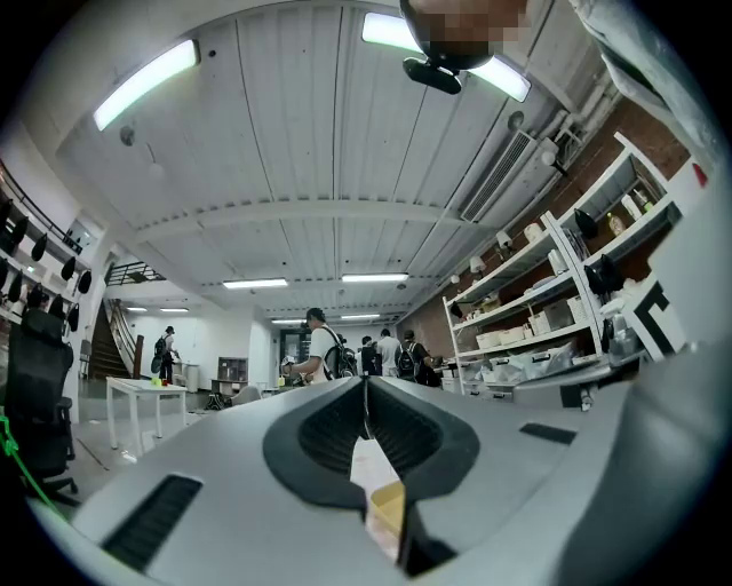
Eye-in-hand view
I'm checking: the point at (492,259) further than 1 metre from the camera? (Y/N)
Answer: Y
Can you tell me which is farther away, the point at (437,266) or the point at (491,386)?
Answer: The point at (437,266) is the more distant one.
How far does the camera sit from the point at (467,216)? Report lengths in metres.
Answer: Close to 2.03 metres.
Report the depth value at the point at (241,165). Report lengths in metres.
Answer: It's roughly 1.34 metres from the lens.
